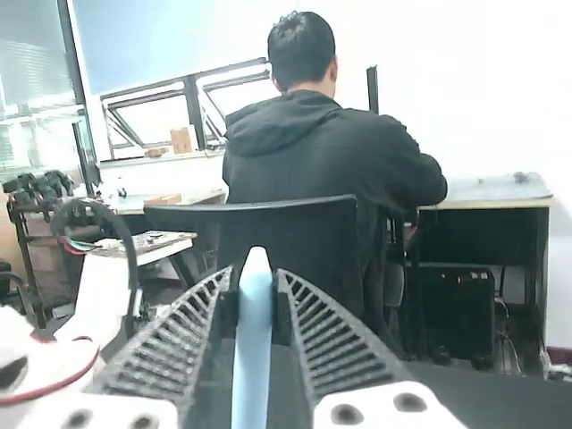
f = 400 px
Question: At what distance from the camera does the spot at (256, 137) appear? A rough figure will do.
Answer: 33 inches

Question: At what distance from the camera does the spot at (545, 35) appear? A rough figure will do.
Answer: 59 inches

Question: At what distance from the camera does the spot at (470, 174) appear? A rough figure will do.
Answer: 67 inches

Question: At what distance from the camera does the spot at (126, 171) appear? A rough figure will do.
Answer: 98 inches

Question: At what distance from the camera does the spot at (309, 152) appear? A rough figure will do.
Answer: 31 inches

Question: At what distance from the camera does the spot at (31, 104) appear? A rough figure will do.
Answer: 107 inches

